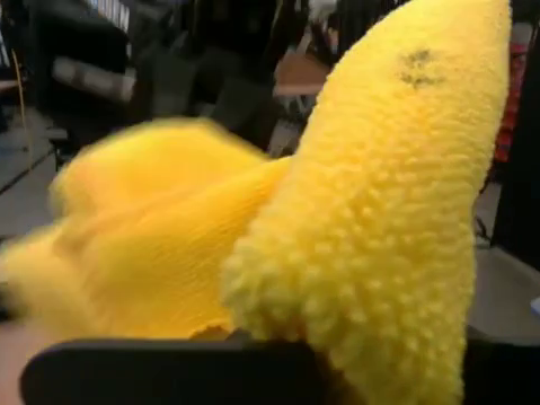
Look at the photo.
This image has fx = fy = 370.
How far is pixel (74, 62) from me, looking through this camera, in metres? Answer: 0.20 m
How far does pixel (492, 257) lie from the point of view of this shot, in metres? Answer: 2.15 m
How far does pixel (262, 120) lie from the point of view of this shot, in metres? Answer: 0.20 m
